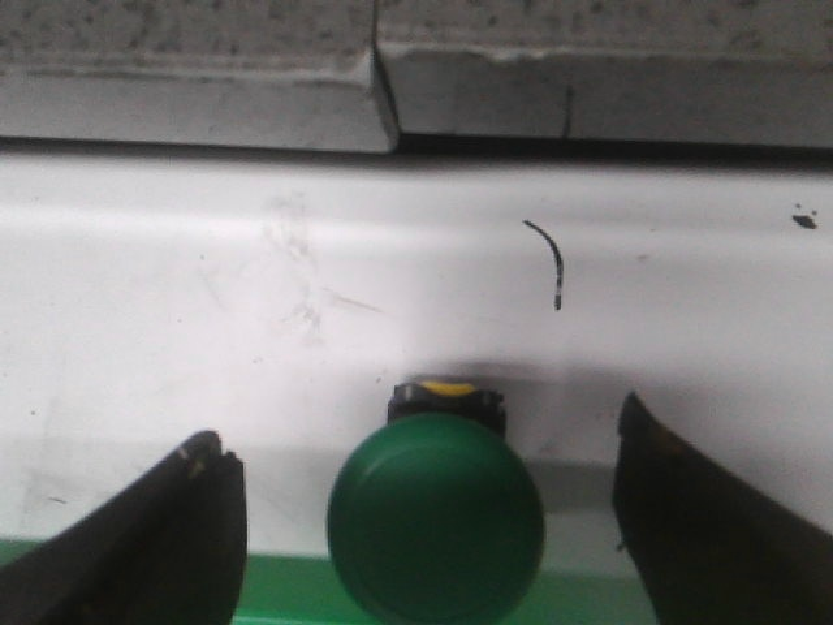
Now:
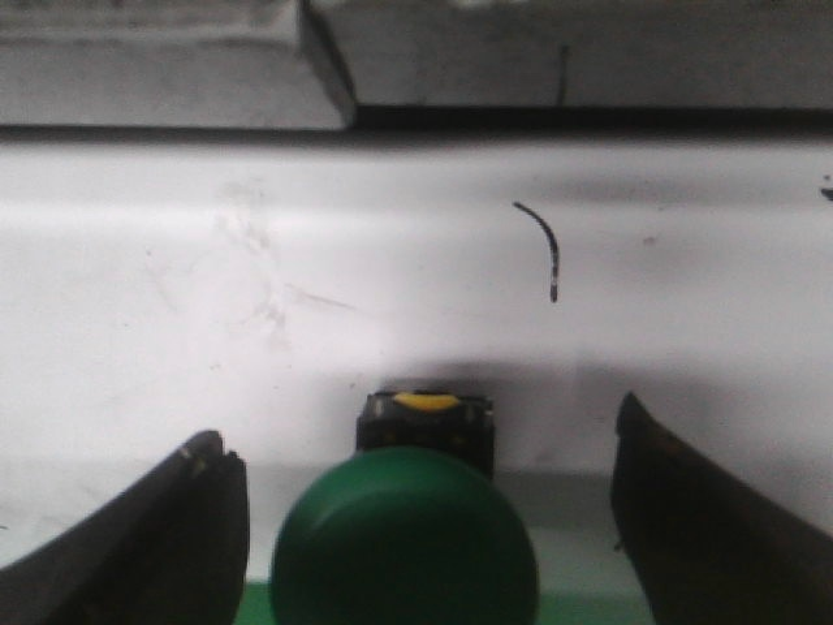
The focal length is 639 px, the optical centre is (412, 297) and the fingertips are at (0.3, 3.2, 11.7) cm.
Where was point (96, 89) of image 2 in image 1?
[197, 115]
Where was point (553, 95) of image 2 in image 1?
[560, 129]
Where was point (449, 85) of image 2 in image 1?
[477, 119]
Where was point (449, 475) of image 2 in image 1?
[472, 437]
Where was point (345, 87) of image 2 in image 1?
[393, 119]
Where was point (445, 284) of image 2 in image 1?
[462, 291]
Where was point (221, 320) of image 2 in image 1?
[264, 319]
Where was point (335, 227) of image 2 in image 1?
[367, 238]
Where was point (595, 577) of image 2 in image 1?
[591, 559]
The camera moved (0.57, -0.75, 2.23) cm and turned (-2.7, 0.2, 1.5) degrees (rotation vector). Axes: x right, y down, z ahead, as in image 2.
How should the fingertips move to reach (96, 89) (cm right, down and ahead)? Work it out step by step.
In image 1: (197, 115)
Lens distortion: small
Corrected for the turn = (197, 115) rotated by (2.7, -0.2, -1.5) degrees = (186, 88)
Shift in x = 186 - 96 = 90 px
Pixels from centre = 186 - 412 = -226 px
Depth = (focal length · move right - pixels from centre · move ahead) / shift = (639 · 0.57 - (-226) · 2.23) / 90 = (364.23 - (-503.98)) / 90 = 868.21 / 90 = 9.6 cm
Right of the camera = (x - centre x) · depth / focal length = (96 - 412) · 9.6 / 639 = -4.7 cm
Down from the camera = (y - centre y) · depth / focal length = (89 - 297) · 9.6 / 639 = -3.1 cm
Offset = (right, down, depth) - fingertips = (-4.7, -3.1, 9.6) - (0.3, 3.2, 11.7) = (-5.0, -6.3, -2.1) cm
Is that point where the fingertips would close? no
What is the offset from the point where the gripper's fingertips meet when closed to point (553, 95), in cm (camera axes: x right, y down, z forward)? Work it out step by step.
In image 1: (560, 129)
Lens distortion: small
Corrected for the turn = (560, 129) rotated by (2.7, -0.2, -1.5) degrees = (555, 93)
Shift in x = 555 - 553 = 2 px, too small to triangulate
Depth by eye ≈ 10.7 cm
Right of the camera = (x - centre x) · depth / focal length = (553 - 412) · 10.7 / 639 = 2.4 cm
Down from the camera = (y - centre y) · depth / focal length = (95 - 297) · 10.7 / 639 = -3.4 cm
Offset = (right, down, depth) - fingertips = (2.4, -3.4, 10.7) - (0.3, 3.2, 11.7) = (2.1, -6.6, -1.0) cm
Is that point where the fingertips would close? no
